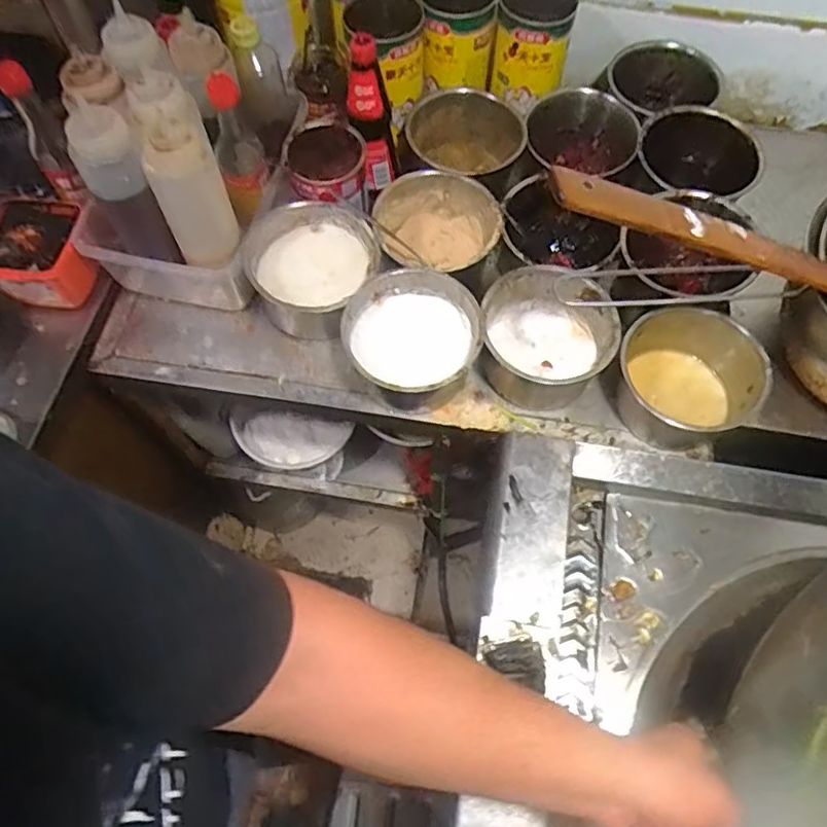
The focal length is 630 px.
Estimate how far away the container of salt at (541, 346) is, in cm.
74.3
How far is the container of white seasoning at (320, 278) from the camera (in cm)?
76.7
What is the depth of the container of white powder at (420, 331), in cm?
73.9
